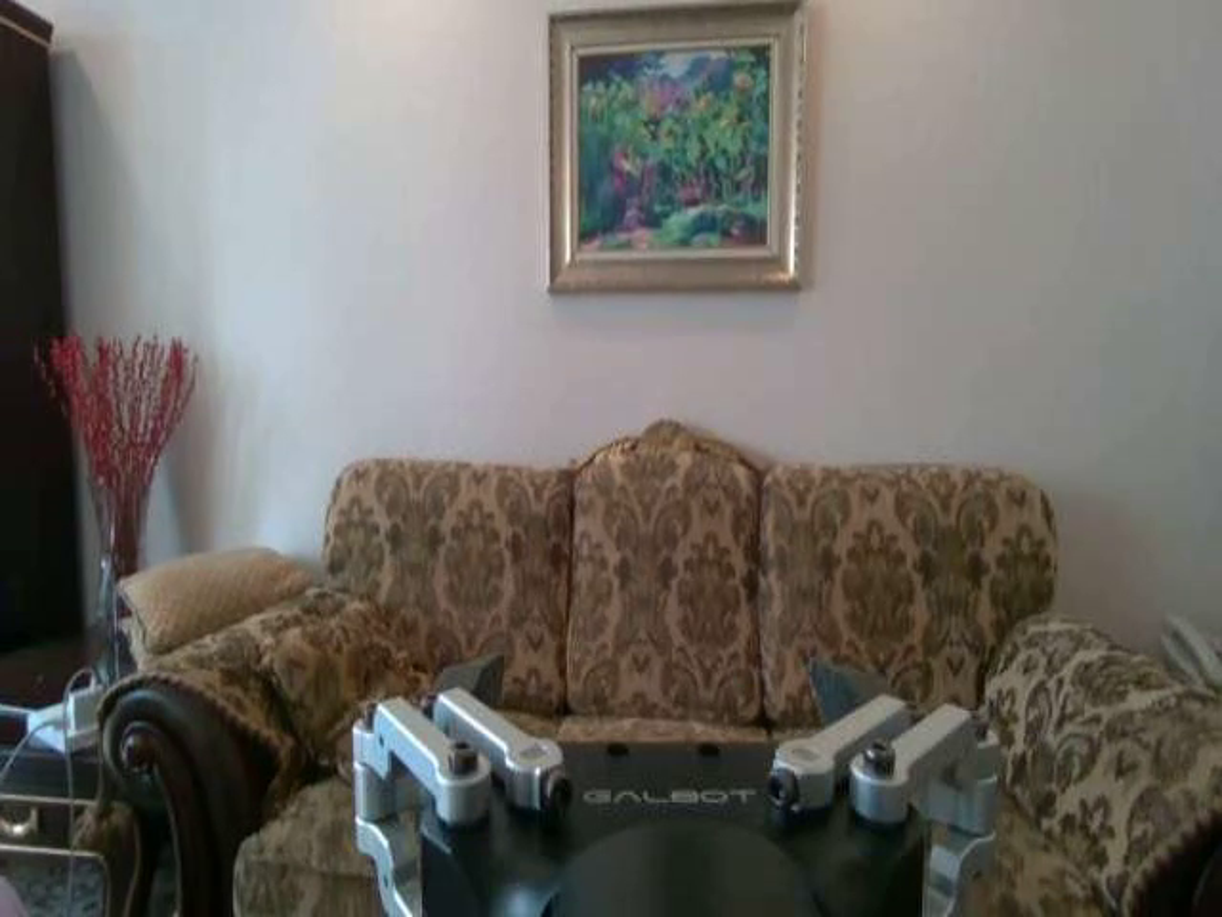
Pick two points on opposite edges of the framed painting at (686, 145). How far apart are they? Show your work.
Real span ≈ 80.6 cm
Edges: (551, 147), (807, 144)
Span in the image = sqrt((807 - 551)^2 + (147 - 144)^2) = 256 px
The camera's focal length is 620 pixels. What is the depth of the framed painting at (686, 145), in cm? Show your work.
Distance from the camera = focal length * real span / span in the image = 620 * 80.6 / 256 = 195.2 cm
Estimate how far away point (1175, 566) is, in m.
1.853
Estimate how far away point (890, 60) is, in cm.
189.6
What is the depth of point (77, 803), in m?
1.388
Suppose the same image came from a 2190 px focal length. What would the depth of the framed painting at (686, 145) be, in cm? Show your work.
Distance from the camera = focal length * real span / span in the image = 2190 * 80.6 / 256 = 689.5 cm
